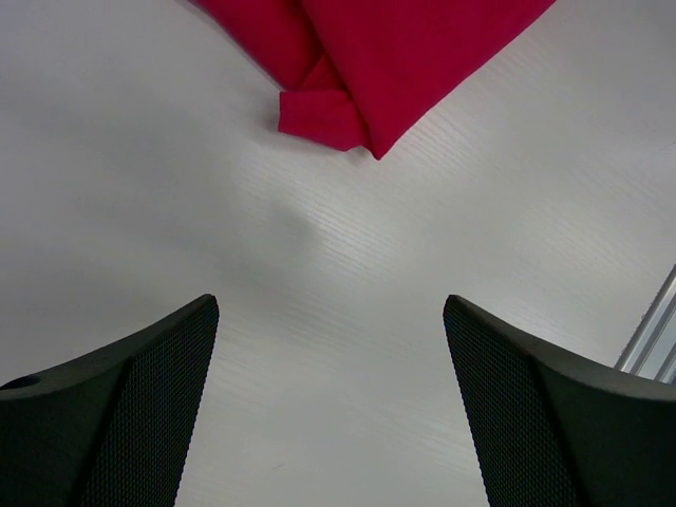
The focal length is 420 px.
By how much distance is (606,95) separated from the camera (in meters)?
0.281

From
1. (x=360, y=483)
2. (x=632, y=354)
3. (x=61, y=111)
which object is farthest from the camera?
(x=632, y=354)

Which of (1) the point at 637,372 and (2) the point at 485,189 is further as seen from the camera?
(1) the point at 637,372

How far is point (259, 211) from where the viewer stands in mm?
232

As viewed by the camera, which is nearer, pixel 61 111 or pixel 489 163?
pixel 61 111

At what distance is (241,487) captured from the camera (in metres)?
0.261

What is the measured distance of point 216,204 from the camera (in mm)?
225

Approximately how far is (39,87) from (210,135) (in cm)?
7.9

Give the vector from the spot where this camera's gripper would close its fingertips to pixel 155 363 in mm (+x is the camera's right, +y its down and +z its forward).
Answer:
(-40, 8, -51)

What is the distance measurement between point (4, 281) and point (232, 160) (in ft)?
0.419

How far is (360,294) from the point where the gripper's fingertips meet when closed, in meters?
0.110

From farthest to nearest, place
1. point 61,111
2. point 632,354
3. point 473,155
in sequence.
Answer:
1. point 632,354
2. point 473,155
3. point 61,111

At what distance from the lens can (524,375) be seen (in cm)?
8.9

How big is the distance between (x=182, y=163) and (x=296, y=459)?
7.71 inches

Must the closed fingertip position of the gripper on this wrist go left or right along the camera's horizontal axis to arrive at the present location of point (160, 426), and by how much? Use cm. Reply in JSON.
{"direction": "left", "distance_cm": 4.1}

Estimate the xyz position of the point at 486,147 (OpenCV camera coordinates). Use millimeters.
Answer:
(94, -69, 263)

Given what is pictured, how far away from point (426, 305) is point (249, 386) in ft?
0.401

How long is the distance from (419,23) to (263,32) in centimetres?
7.7

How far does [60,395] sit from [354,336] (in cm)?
20.6

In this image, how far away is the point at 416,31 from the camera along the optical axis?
0.201m

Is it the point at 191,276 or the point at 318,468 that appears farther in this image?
the point at 318,468

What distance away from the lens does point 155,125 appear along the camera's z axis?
0.687 feet

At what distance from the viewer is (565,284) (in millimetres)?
302

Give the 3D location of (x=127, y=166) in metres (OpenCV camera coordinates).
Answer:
(-0.108, -0.045, 0.209)

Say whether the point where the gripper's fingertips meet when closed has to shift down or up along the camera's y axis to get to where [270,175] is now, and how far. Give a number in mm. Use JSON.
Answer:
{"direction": "up", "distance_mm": 62}

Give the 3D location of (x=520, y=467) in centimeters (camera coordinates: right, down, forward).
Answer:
(4.0, 4.7, 9.2)

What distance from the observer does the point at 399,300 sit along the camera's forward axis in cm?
26.7
